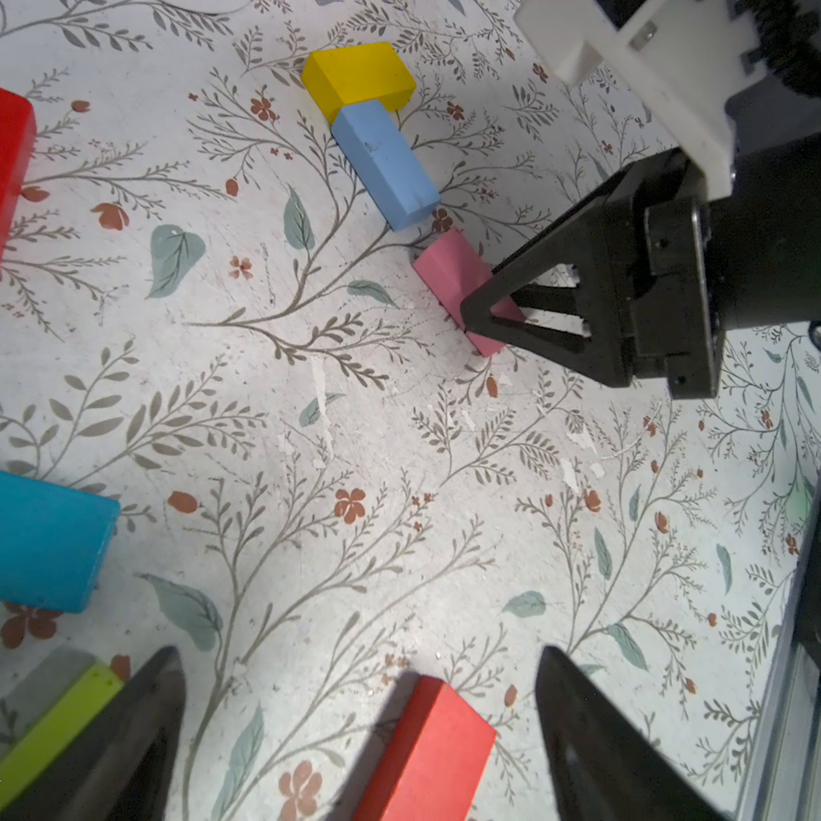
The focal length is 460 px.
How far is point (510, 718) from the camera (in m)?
0.19
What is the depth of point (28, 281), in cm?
15.4
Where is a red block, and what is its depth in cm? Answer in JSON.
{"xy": [428, 754], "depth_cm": 15.3}
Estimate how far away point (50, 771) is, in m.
0.07
